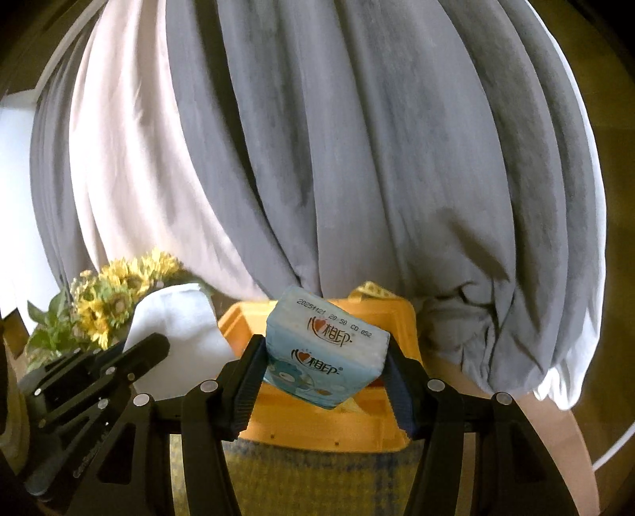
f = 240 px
How far away from the viewer does the tissue pack seen at (326, 349) sit?
[A] 8.7 cm
[B] 13.1 cm
-> A
What distance is the sunflowers seen at (115, 301) from the camera at?
[A] 11.5 cm
[B] 7.0 cm
[C] 18.8 cm
[D] 30.7 cm
-> D
Which one is closer to the lens, the surface at (462, 203) or the surface at (209, 172), in this image?
[A] the surface at (209, 172)
[B] the surface at (462, 203)
-> B
Check if the surface at (319, 271) is closer to camera than the surface at (352, 167).
[A] No
[B] Yes
-> A
